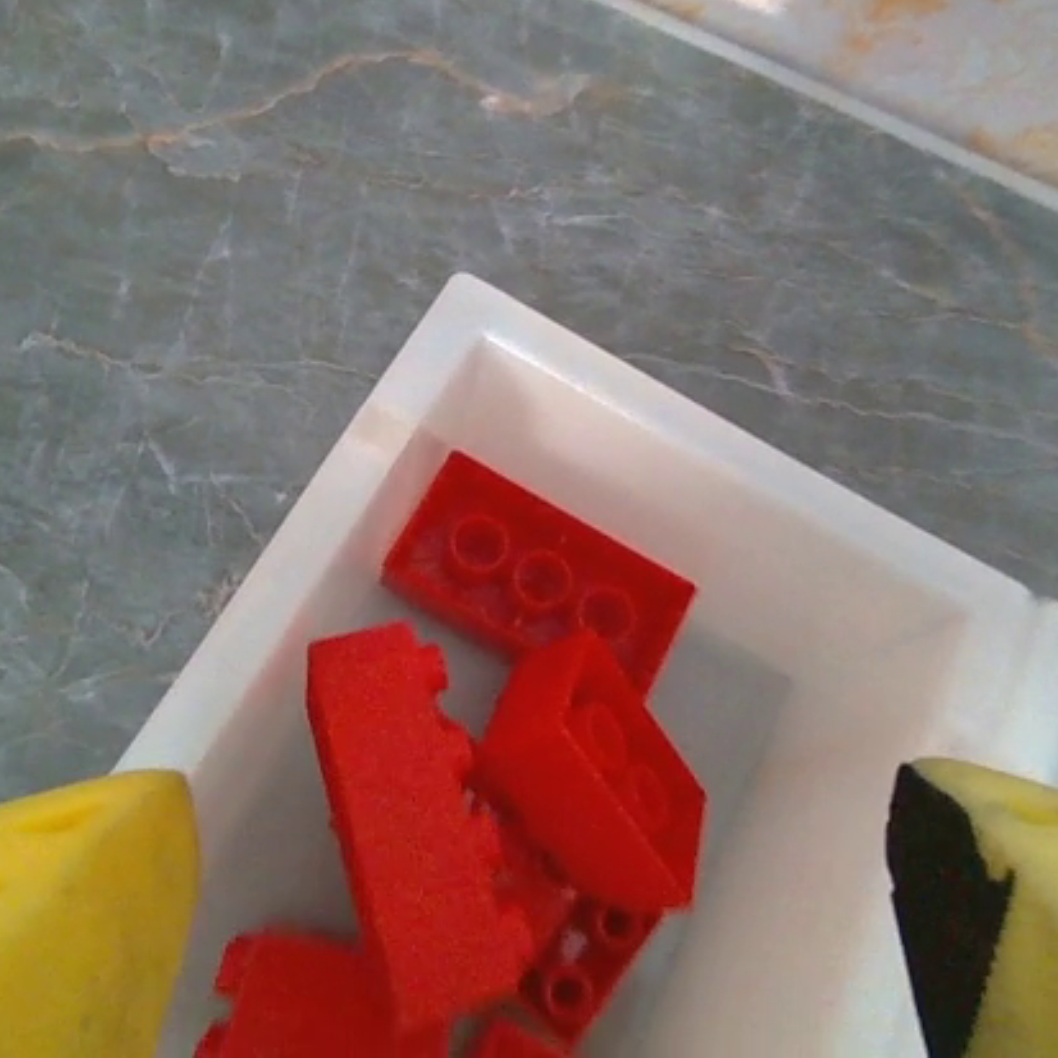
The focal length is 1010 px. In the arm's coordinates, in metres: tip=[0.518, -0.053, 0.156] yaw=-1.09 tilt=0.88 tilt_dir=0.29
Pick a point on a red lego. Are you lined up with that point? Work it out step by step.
Red lego: pixel (488, 557)
Going straight down, the gripper lands at: (430, 843)
Gap right in the picture ≈ 0.016 m
Gap up in the picture ≈ 0.061 m
Picture right, in the arm's axes = (cos(yaw), sin(yaw)) = (cos(-1.09), sin(-1.09)) = (0.462, -0.887)
Picture up, in the arm's axes = (-sin(yaw), cos(yaw)) = (0.887, 0.462)
Move = gap right × picture right + gap up × picture up = 0.016 × (0.462, -0.887) + 0.061 × (0.887, 0.462) = (0.061, 0.014) m
Target = tip + move = (0.518, -0.053) + (0.061, 0.014) = (0.579, -0.039) m
Length of the move = √(0.061² + 0.014²) = 0.063 m
Lined up (within 0.02 m)? 0.063 ≥ 0.02, so no
